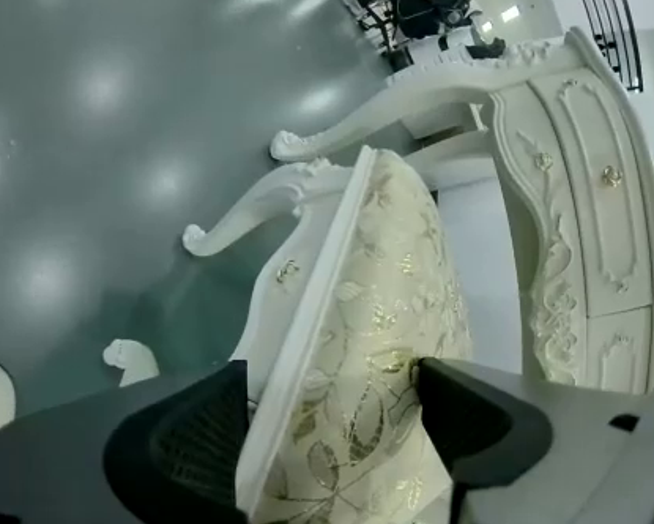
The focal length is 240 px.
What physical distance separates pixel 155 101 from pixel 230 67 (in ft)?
0.939

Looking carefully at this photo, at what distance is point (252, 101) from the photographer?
614 millimetres

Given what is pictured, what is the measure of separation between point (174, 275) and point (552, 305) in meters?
0.666

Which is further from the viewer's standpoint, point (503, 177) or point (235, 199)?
point (235, 199)

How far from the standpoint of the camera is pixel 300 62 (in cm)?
81.3

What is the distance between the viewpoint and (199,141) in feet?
1.589

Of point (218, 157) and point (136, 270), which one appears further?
point (218, 157)

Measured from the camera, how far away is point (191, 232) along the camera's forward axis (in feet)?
1.412

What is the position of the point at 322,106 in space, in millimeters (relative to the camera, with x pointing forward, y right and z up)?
(886, -24, 651)

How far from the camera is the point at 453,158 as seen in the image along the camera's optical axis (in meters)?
0.664

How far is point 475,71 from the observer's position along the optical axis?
0.314 metres

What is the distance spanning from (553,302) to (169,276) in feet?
2.203

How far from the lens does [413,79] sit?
14.81 inches

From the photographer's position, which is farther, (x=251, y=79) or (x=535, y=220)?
(x=251, y=79)

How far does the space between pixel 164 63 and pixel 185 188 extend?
0.331 meters

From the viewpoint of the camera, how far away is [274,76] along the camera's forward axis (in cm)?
69.3

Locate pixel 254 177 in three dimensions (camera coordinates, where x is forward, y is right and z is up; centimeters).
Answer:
(59.8, -19.4, 22.3)

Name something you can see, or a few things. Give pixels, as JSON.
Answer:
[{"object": "stool", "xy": [383, 324]}]
